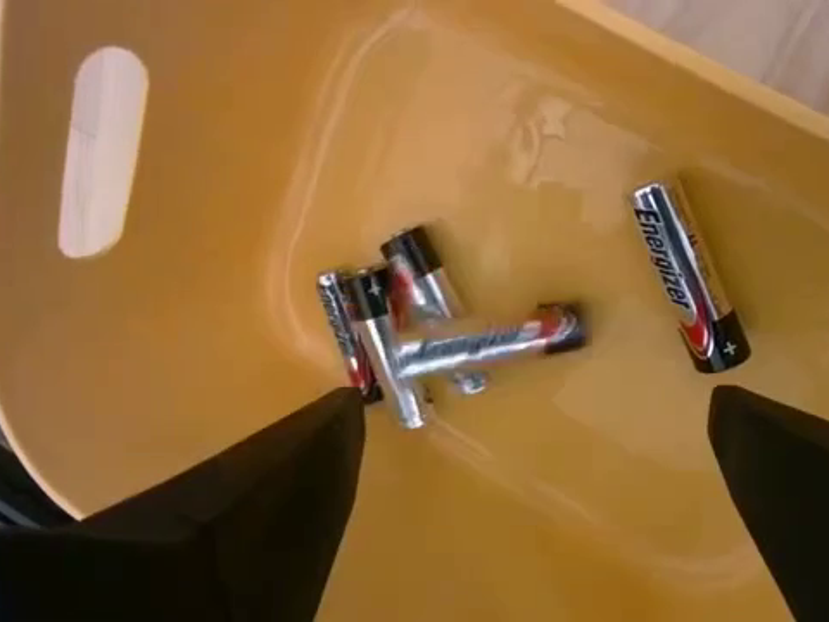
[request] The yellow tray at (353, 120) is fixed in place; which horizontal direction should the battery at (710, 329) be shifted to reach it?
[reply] left
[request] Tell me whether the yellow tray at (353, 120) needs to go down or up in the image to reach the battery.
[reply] down
